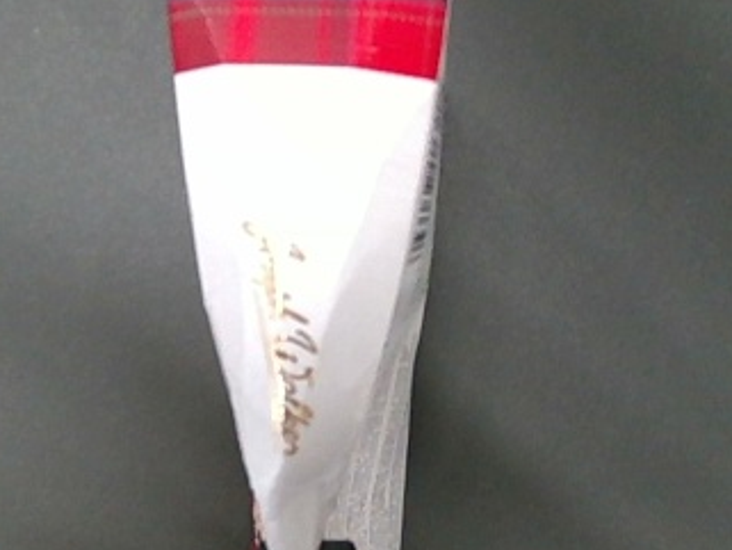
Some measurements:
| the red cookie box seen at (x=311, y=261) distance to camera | 0.125 m |
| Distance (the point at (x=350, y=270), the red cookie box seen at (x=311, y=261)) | 0.006 m |
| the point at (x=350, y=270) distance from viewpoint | 0.126 m |
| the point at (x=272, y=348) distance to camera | 0.126 m |
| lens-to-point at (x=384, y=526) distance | 0.229 m |
